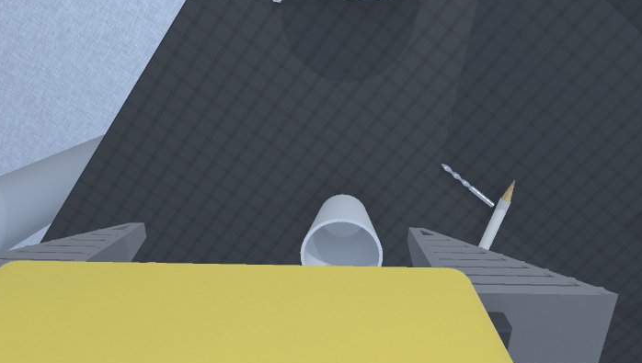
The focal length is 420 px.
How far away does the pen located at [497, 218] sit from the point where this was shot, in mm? That's 414 millimeters.
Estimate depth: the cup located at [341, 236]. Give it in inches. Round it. 17 inches.
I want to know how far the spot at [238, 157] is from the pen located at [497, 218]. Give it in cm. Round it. It comes to 27 centimeters.
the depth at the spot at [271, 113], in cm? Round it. 40 centimeters from the camera.
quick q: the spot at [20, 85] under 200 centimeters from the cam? yes
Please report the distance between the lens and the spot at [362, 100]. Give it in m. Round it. I'd say 0.39 meters.
